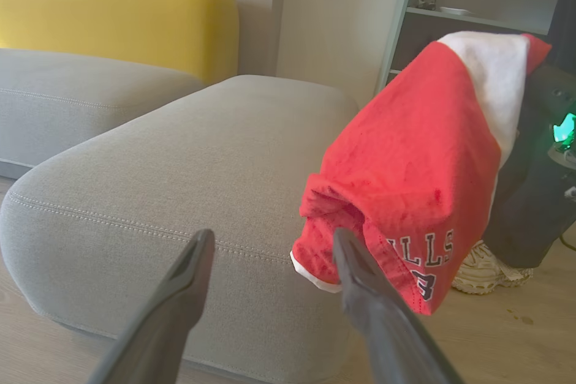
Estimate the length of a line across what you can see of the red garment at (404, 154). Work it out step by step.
True span ≈ 9.6 cm
Edges: (342, 132), (494, 186)
Span in pixels = √((494 - 342)² + (186 - 132)²) = 161 px
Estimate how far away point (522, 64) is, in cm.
15.1
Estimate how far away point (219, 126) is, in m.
0.627
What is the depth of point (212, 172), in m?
0.464
